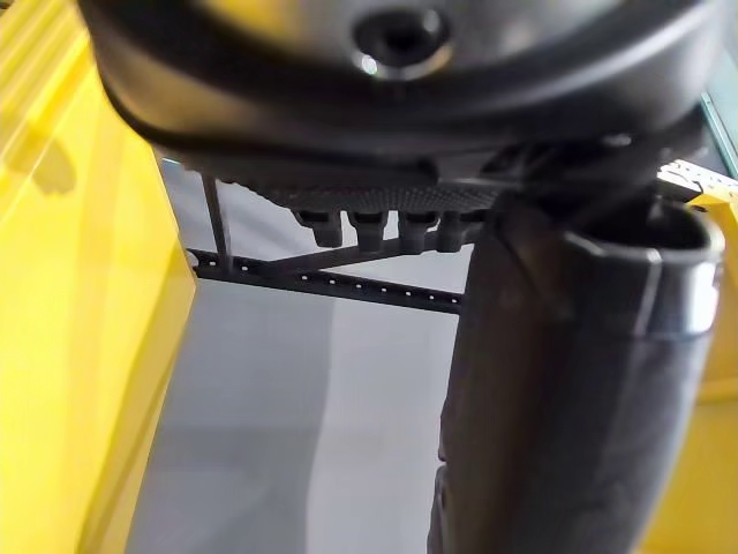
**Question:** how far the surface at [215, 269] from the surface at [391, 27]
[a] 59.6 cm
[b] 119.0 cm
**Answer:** [a] 59.6 cm

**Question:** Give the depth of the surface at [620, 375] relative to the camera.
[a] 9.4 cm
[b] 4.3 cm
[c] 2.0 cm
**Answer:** [b] 4.3 cm

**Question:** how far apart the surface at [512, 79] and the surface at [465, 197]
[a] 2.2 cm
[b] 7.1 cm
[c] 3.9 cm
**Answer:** [a] 2.2 cm

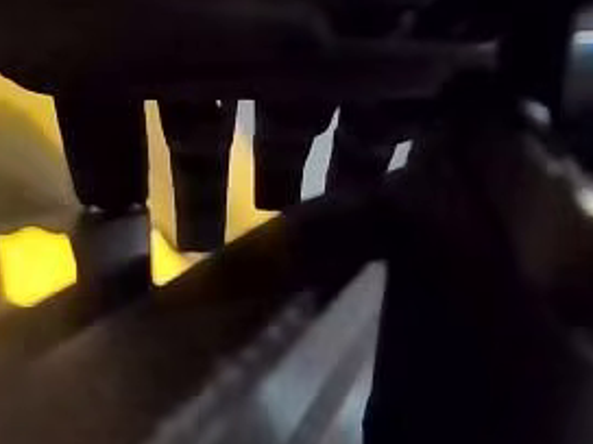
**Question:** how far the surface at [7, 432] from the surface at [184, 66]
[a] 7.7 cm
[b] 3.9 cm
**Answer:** [b] 3.9 cm

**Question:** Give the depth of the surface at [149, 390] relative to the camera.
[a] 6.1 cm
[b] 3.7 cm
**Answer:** [a] 6.1 cm

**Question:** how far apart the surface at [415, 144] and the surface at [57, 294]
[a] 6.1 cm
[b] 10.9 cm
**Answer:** [a] 6.1 cm

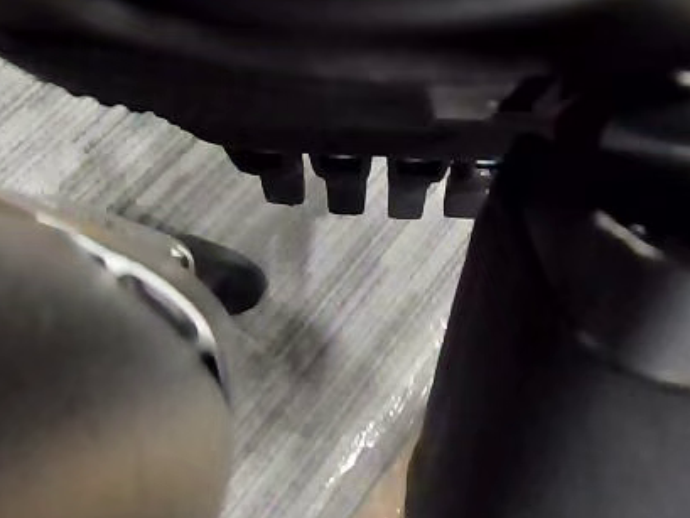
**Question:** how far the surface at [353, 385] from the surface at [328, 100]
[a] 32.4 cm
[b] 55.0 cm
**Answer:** [b] 55.0 cm

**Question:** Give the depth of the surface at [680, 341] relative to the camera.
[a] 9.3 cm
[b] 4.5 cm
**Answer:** [b] 4.5 cm

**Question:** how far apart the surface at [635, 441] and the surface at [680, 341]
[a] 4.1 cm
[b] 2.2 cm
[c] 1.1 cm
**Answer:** [c] 1.1 cm

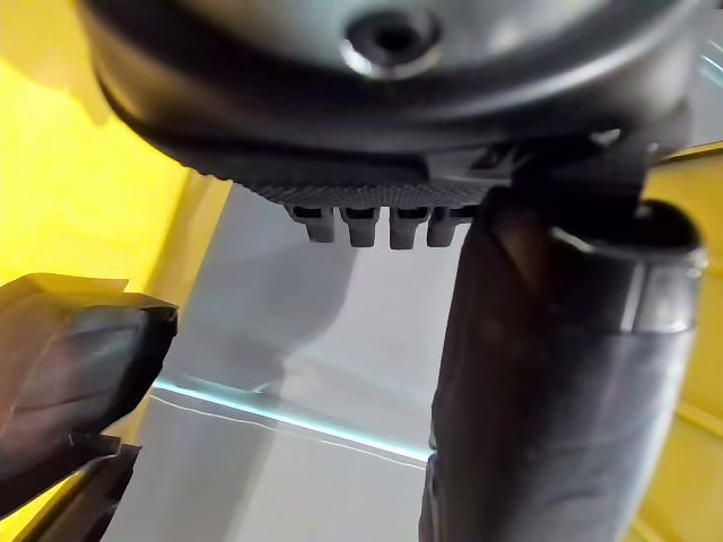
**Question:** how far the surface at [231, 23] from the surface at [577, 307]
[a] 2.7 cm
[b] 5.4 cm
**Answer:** [b] 5.4 cm

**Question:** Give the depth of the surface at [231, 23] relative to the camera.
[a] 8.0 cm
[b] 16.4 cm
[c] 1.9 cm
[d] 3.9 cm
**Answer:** [d] 3.9 cm

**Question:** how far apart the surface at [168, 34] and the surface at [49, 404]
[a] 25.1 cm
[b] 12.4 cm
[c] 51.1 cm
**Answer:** [a] 25.1 cm

